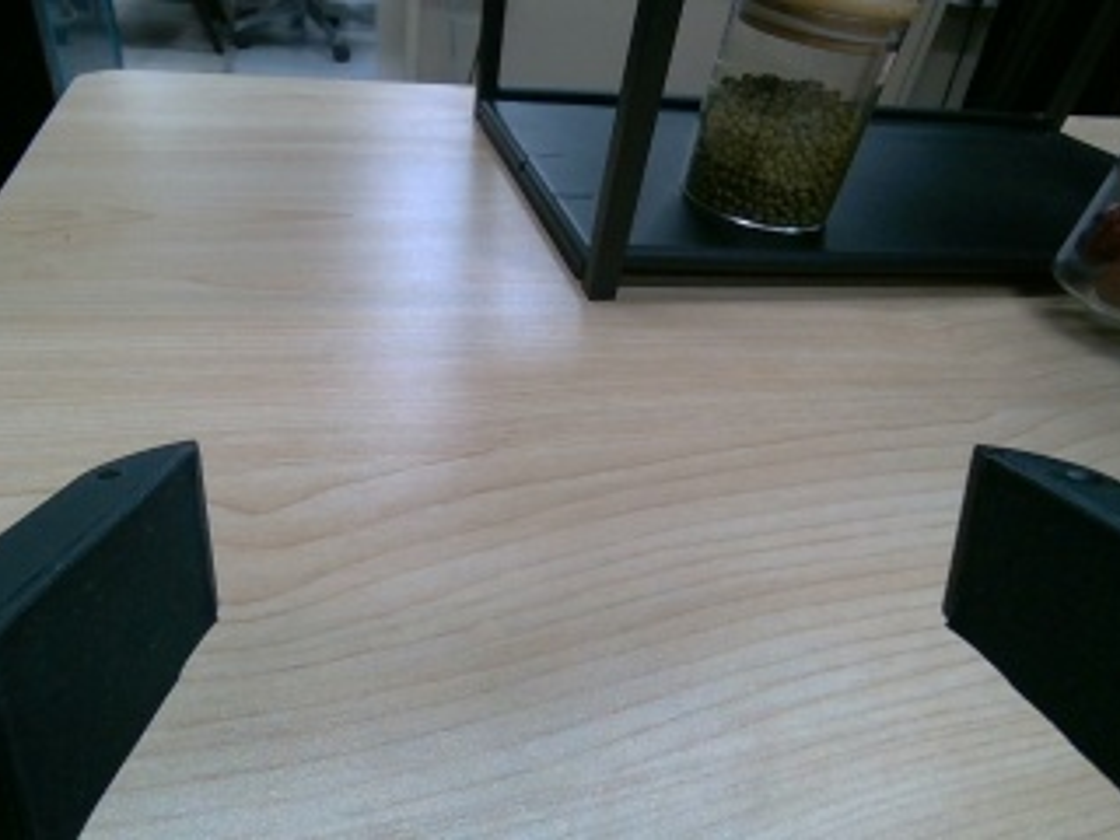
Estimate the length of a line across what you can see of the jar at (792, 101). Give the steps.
True size ≈ 6.0 cm
Edges: (713, 75), (863, 124)
Apparent size = √((863 − 713)² + (124 − 75)²) = 158 px
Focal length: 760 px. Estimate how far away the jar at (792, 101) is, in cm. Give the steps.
Distance = focal length × true size ÷ apparent size = 760 × 6.0 ÷ 158 = 28.9 cm
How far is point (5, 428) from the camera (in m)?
0.182
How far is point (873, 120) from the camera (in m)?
0.457
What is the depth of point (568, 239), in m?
0.285
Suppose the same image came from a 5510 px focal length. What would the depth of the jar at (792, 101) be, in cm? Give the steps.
Distance = focal length × true size ÷ apparent size = 5510 × 6.0 ÷ 158 = 209.2 cm
